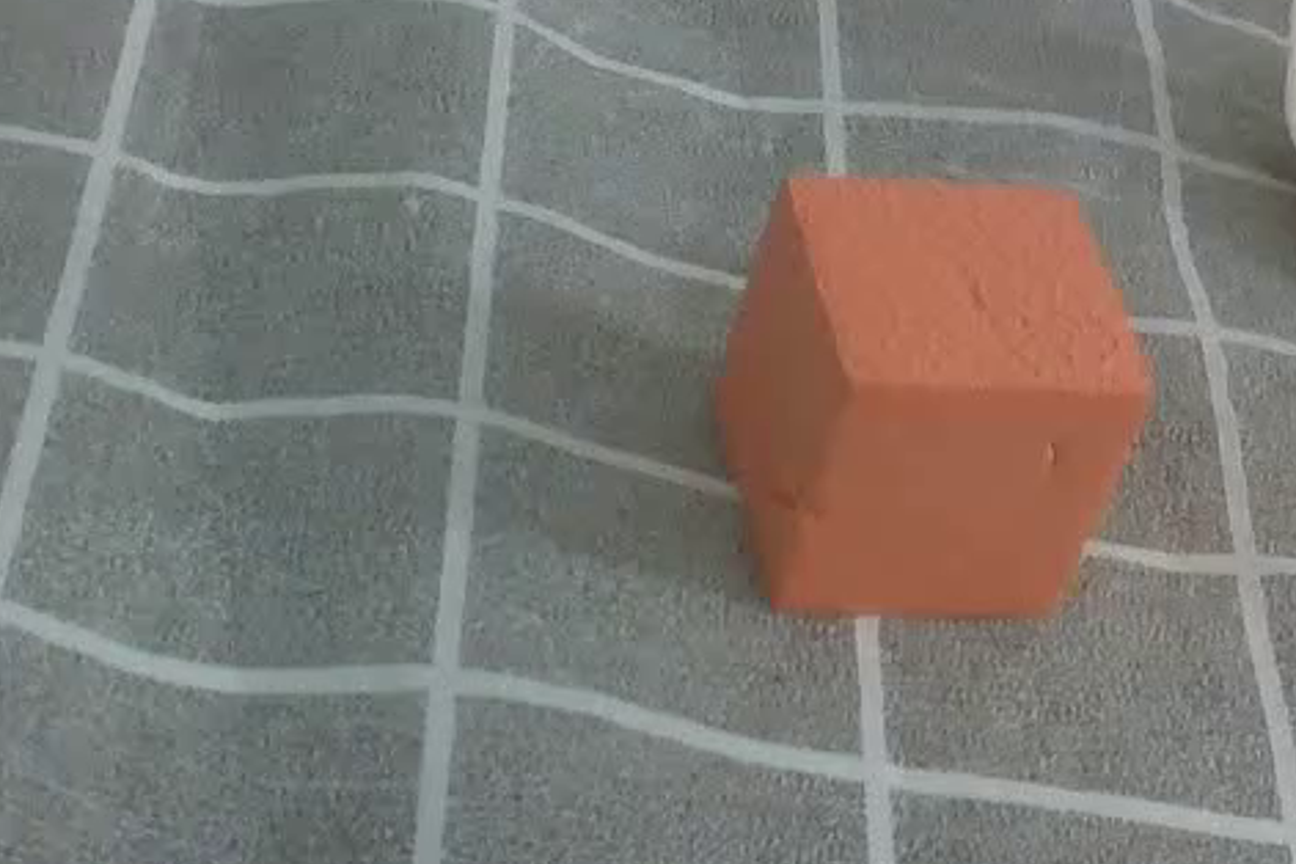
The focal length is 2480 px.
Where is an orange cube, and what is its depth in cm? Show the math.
Position in the image: (931, 389)
Opposite edges: (928, 615), (939, 183)
Apparent size = sqrt((939 - 928)**2 + (615 - 183)**2) = 432 px
True size ~ 4.9 cm
Distance = focal length * true size / apparent size = 2480 * 4.9 / 432 = 28.1 cm
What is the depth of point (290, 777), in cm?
25.0
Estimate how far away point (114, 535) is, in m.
0.268
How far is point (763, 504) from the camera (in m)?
0.282
